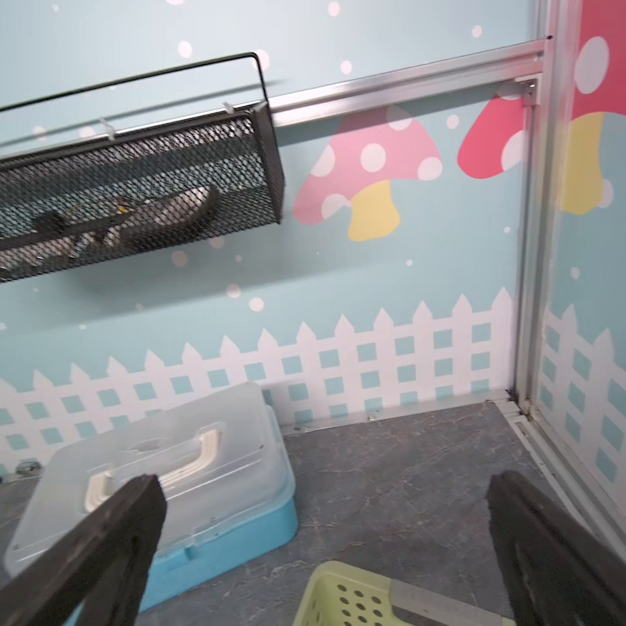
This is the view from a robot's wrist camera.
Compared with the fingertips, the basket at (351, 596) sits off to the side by 2.1 centimeters to the right.
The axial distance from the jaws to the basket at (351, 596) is 9.7 centimeters.
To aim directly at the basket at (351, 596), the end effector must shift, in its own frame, down.
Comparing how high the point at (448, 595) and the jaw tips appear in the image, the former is lower.
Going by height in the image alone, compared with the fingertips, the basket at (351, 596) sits lower.
